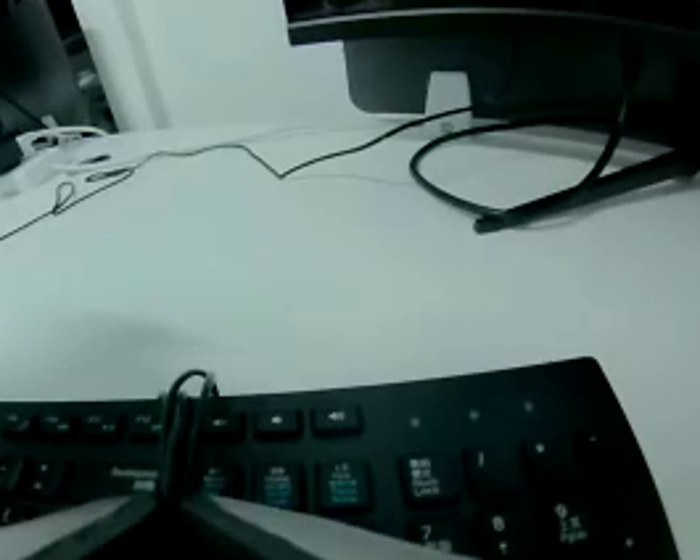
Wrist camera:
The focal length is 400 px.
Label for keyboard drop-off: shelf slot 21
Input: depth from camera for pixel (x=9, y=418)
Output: 11.3 centimetres
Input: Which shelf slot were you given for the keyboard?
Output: The keyboard should go in shelf slot 21.
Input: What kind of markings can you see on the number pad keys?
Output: They have small, light-coloured numbers and characters printed on dark keys.
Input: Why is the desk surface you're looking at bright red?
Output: It isn't red; it's pale, almost white.
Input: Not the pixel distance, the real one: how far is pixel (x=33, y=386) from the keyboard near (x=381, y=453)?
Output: 18.2 centimetres
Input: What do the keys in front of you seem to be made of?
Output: Black plastic, it seems.
